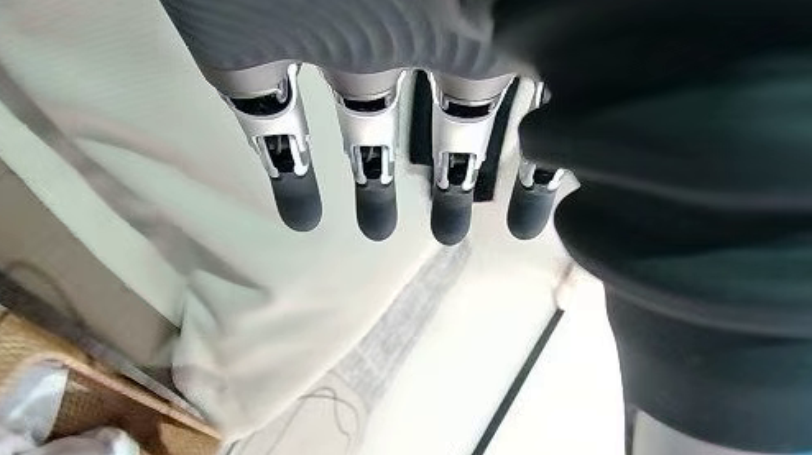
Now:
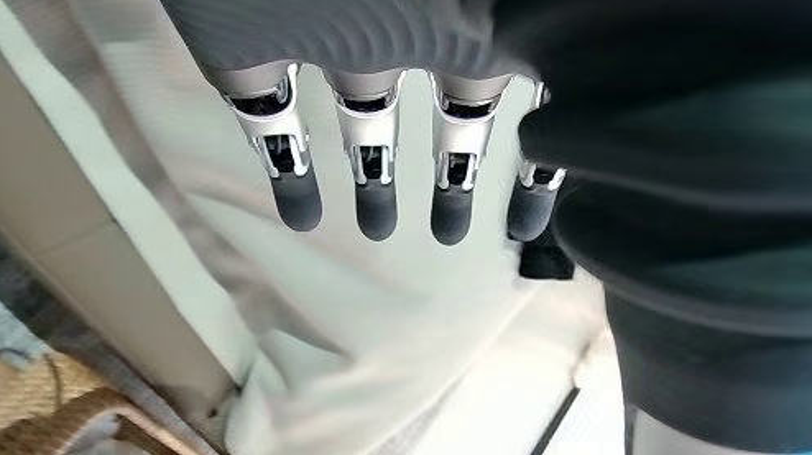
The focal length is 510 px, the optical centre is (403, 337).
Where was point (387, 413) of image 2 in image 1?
[322, 343]
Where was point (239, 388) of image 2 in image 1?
[177, 329]
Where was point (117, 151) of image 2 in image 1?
out of view
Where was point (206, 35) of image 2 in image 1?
on the gripper
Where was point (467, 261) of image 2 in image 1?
hidden
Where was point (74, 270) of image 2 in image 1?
out of view
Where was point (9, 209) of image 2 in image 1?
out of view
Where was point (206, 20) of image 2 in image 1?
on the gripper
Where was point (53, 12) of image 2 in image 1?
out of view
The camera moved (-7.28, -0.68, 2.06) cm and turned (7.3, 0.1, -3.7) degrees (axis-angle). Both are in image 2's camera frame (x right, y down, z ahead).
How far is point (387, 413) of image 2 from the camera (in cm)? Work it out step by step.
In image 1: (322, 343)
Lens distortion: small
Corrected for the turn = (322, 343) rotated by (-7.3, -0.1, 3.7) degrees = (318, 403)
Disparity in x = 318 − 387 = -69 px
Pixels from centre = 318 − 403 = -85 px
Depth = (focal length × move right − pixels from centre × move ahead) ÷ disparity = (510 × (-7.28) − (-85) × 2.06) ÷ (-69) = (-3712.8 − (-175.1)) ÷ (-69) = -3537.7 ÷ (-69) = 51.3 cm
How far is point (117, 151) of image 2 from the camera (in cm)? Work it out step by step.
In image 1: out of view, so can't triangulate
Depth ≈ 33.7 cm
